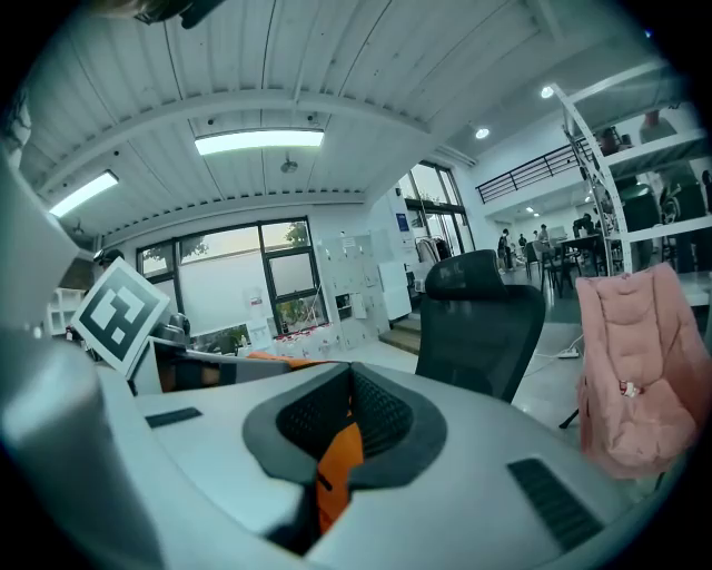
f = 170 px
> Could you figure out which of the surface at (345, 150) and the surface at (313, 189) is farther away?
The surface at (313, 189).
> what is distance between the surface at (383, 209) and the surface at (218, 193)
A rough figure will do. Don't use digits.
Three hundred twenty-five centimetres.
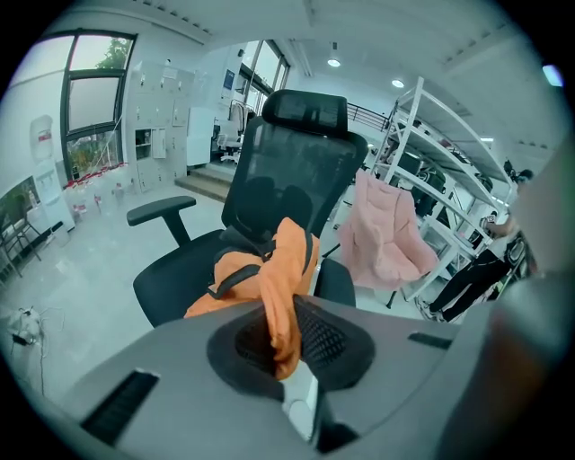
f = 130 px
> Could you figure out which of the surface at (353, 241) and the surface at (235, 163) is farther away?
The surface at (235, 163).
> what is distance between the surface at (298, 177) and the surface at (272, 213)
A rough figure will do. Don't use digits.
Seventeen centimetres.
